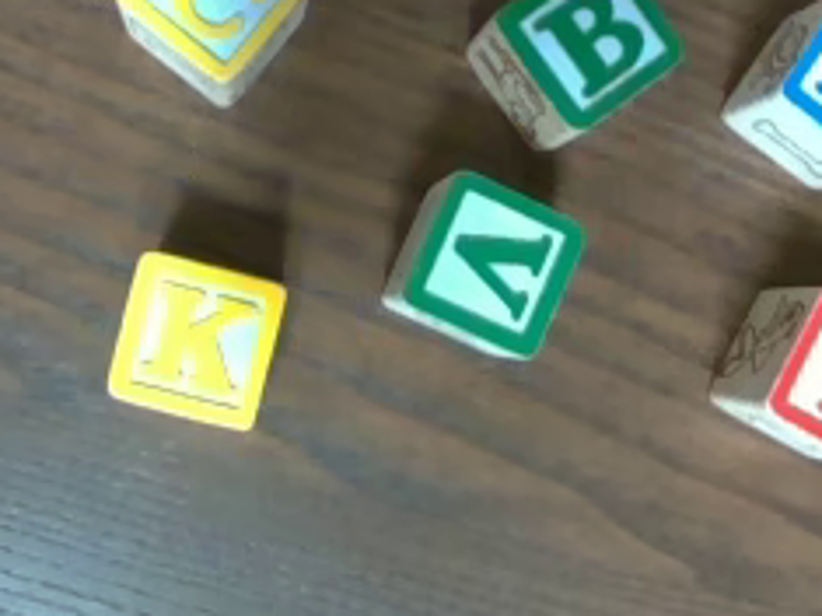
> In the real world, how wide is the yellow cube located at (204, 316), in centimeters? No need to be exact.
around 3 centimeters
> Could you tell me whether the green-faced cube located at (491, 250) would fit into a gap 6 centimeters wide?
yep
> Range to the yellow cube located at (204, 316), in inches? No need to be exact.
around 9 inches
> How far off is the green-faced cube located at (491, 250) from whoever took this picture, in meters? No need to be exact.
around 0.23 meters
